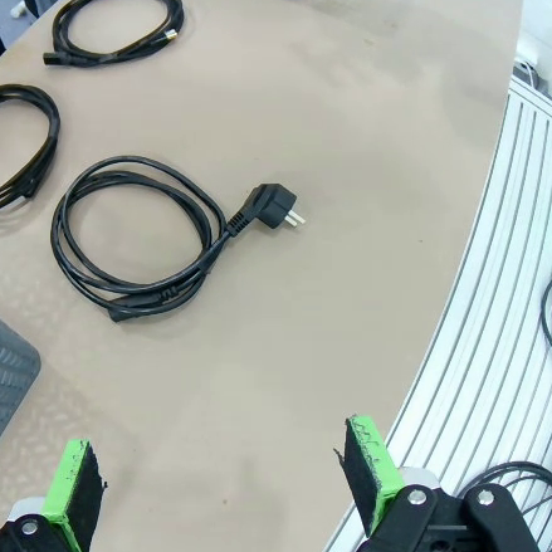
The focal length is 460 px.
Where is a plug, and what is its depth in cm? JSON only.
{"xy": [269, 203], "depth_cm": 38.7}
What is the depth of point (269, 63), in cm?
46.8
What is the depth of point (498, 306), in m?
0.542
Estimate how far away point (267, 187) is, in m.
0.394
